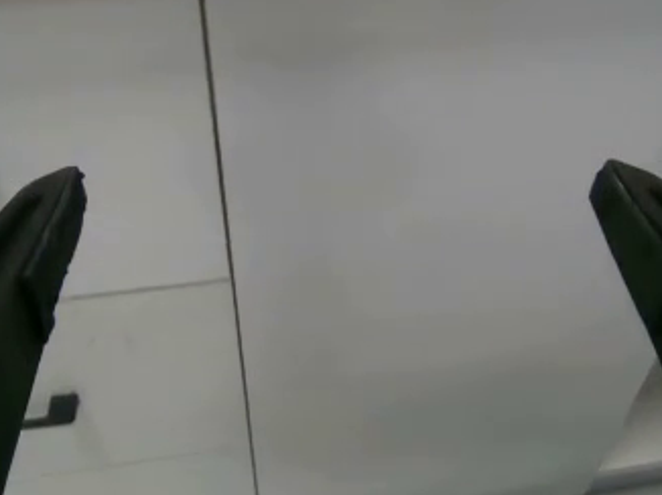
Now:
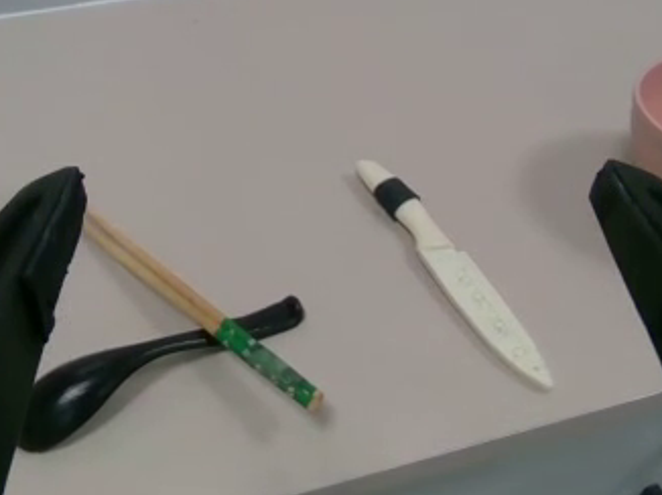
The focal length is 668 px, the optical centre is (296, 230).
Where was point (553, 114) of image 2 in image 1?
out of view
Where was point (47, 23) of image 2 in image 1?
out of view
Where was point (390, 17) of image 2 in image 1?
out of view
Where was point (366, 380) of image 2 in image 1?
out of view
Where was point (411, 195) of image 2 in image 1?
out of view
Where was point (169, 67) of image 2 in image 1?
out of view
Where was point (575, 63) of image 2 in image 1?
out of view
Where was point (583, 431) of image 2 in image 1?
out of view
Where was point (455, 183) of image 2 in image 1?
out of view
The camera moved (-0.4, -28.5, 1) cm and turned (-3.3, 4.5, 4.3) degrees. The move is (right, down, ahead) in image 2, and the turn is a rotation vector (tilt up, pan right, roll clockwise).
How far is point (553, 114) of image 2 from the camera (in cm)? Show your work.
Match in image 1: out of view, so can't triangulate
Depth ~ 53.7 cm
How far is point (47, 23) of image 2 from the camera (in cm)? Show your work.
Match in image 1: out of view, so can't triangulate
Depth ~ 70.1 cm
